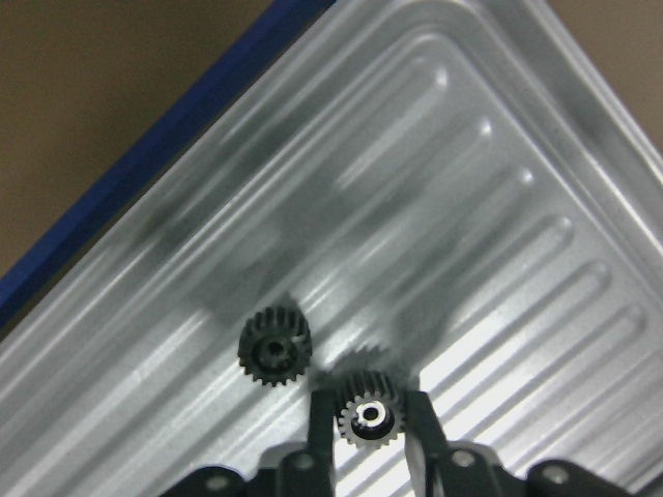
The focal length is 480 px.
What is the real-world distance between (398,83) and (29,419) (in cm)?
15.3

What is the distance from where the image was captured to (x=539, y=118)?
13.8 centimetres

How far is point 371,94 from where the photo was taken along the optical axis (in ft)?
0.440

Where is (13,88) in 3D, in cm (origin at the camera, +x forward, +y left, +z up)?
(13.3, 8.9, 4.4)

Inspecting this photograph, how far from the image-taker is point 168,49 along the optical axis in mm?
132

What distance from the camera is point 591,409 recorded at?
16.0 centimetres

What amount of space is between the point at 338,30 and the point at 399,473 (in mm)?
116

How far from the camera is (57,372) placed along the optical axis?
0.148 metres

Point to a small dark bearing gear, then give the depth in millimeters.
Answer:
(365, 417), 147 millimeters

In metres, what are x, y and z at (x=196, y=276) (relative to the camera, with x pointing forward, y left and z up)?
(0.143, 0.041, -0.008)

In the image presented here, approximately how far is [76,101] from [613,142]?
0.154 m

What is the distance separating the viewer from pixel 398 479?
0.123 metres

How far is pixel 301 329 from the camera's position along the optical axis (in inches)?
5.55

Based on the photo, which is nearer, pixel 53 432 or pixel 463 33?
pixel 463 33

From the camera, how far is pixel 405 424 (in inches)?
5.43

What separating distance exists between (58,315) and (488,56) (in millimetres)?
145
